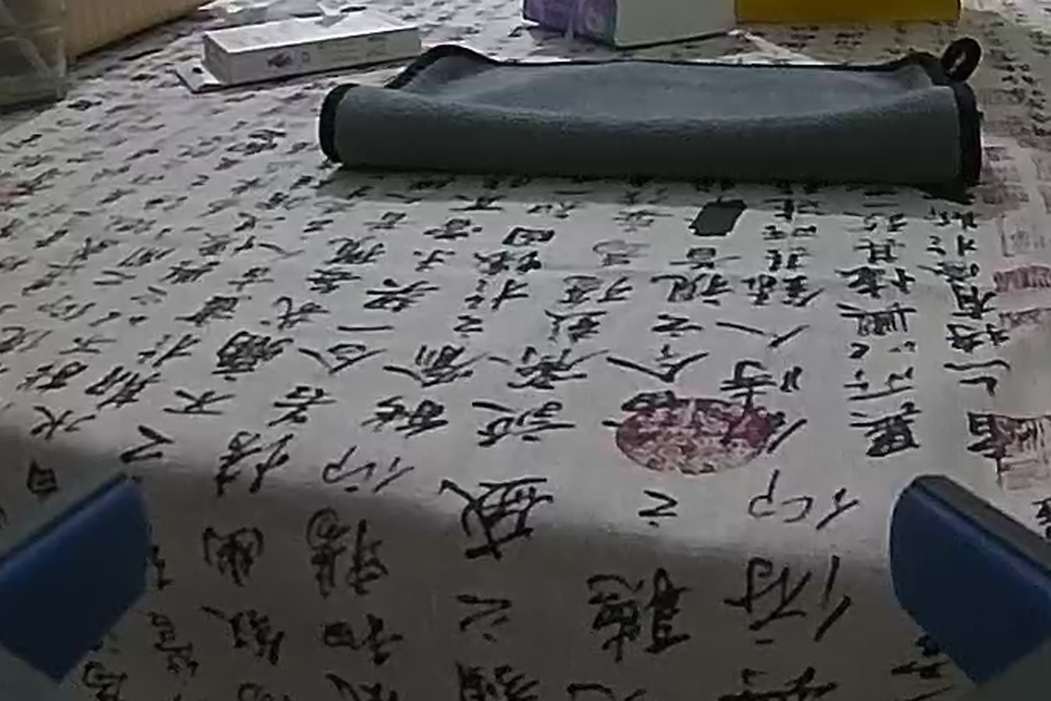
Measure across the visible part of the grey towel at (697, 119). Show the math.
Real size ≈ 29.2 cm
Edge pixels: (321, 124), (977, 116)
Apparent size = √((977 - 321)² + (124 - 116)²) = 656 px
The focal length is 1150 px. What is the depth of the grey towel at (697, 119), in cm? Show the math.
Distance from the camera = focal length · real size / apparent size = 1150 · 29.2 / 656 = 51.2 cm
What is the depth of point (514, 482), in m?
0.278
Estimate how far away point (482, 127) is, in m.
0.508
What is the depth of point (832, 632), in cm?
23.9
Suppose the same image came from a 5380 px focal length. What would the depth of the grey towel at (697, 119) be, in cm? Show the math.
Distance from the camera = focal length · real size / apparent size = 5380 · 29.2 / 656 = 239.5 cm
